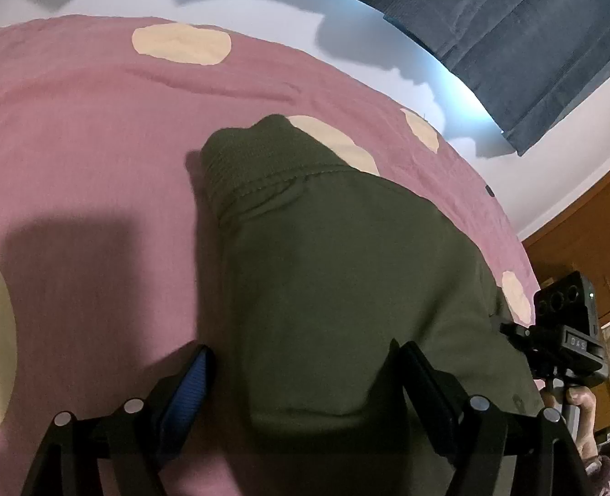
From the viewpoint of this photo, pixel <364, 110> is 0.31 meters away.
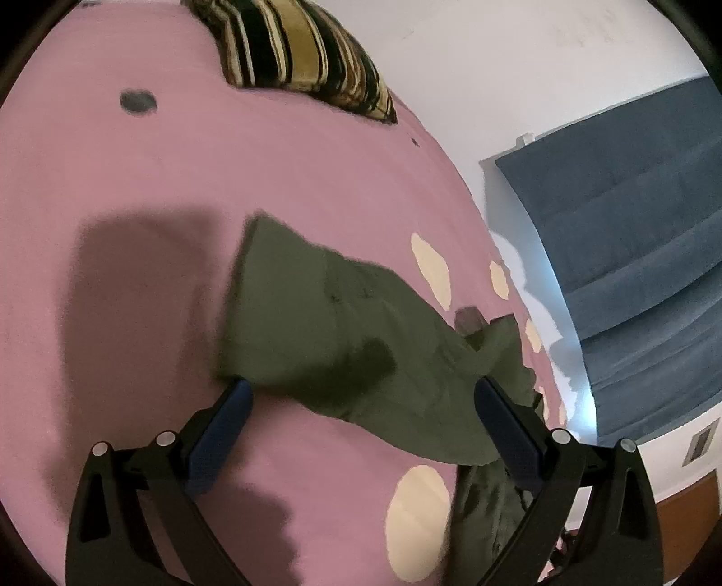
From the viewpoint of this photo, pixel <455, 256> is 0.44 meters away.
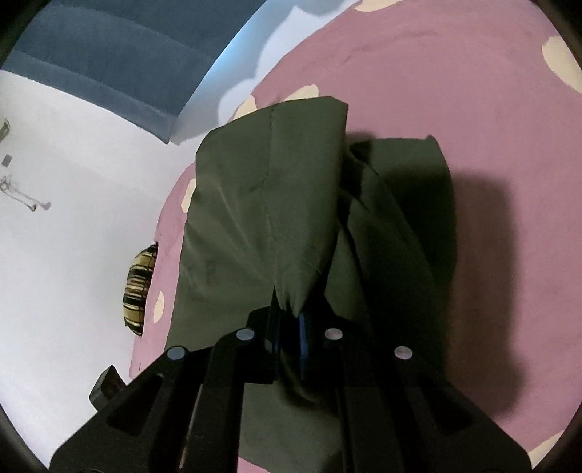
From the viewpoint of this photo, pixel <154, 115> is 0.55 meters away.
